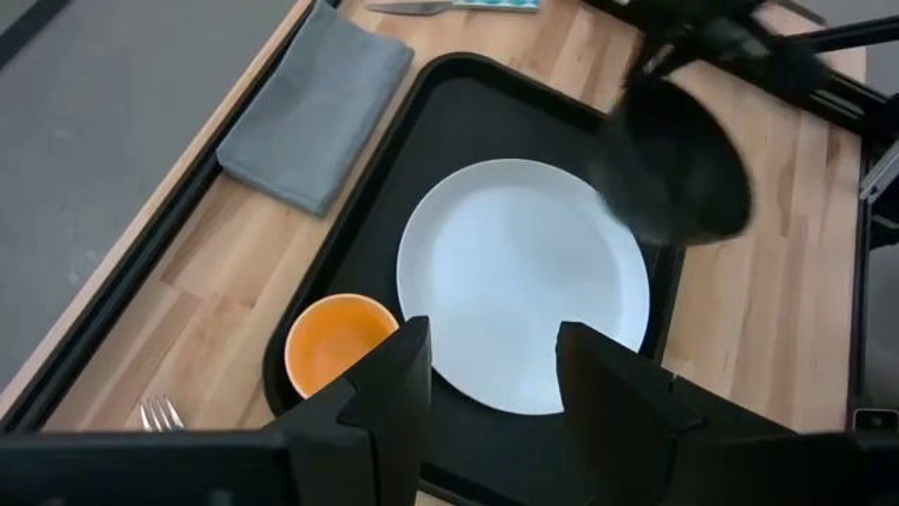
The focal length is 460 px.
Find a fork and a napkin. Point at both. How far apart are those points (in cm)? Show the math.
Fork: pixel (160, 419), depth ≈ 37.7 cm
Napkin: pixel (291, 145), depth ≈ 46.6 cm
Offset in the image plane ≈ 26.3 cm
Depth offset = 46.6 - 37.7 = 8.9 cm
Straight-line distance = √(offset in the image plane² + depth offset²) = √(26.3² + 8.9²) = 27.8 cm
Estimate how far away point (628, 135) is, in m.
0.35
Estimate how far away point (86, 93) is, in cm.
130.2
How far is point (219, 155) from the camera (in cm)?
43.4
